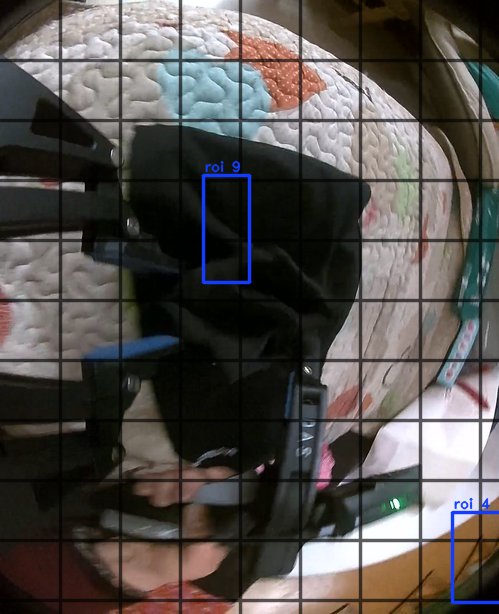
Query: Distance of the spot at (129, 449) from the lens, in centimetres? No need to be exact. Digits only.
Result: 20
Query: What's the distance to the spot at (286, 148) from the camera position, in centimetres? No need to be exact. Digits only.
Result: 14
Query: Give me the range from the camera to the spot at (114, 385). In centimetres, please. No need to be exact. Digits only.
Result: 7
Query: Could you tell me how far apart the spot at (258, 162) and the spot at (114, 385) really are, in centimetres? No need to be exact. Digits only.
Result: 14
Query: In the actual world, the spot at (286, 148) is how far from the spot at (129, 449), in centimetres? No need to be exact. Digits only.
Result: 31
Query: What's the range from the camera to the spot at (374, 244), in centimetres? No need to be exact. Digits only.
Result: 24
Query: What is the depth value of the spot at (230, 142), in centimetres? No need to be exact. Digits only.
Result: 12
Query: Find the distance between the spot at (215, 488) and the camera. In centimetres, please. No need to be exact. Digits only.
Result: 11
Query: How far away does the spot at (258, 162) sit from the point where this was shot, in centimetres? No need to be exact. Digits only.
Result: 13
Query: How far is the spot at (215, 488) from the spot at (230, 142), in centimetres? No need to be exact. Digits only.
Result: 21
